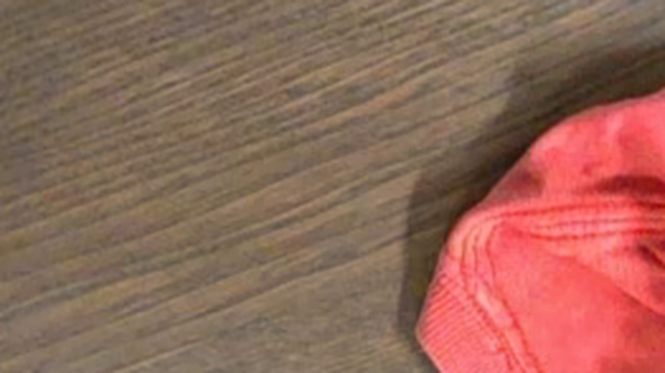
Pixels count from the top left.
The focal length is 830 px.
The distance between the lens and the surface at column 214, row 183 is 8.3 in.
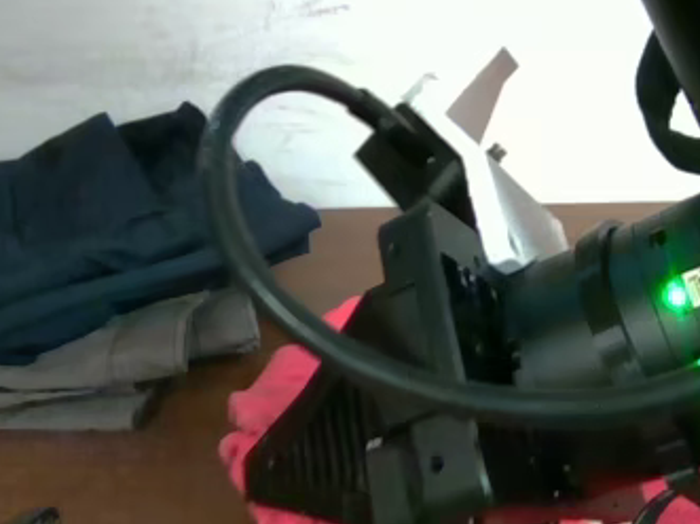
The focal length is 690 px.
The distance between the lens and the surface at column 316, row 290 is 19.6 in.
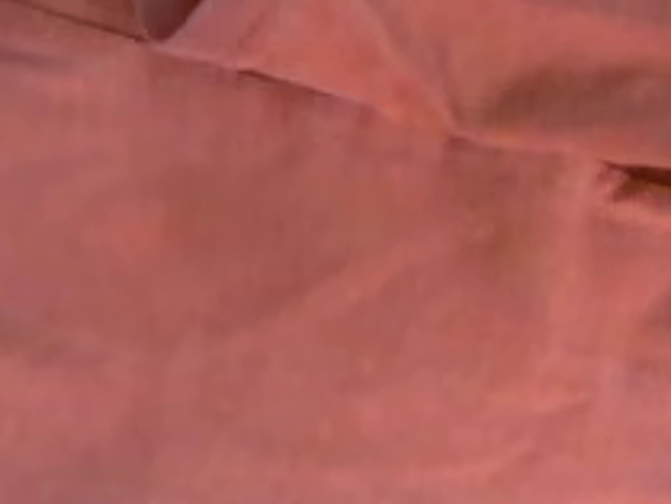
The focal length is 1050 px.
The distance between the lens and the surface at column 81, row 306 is 6.5 in.
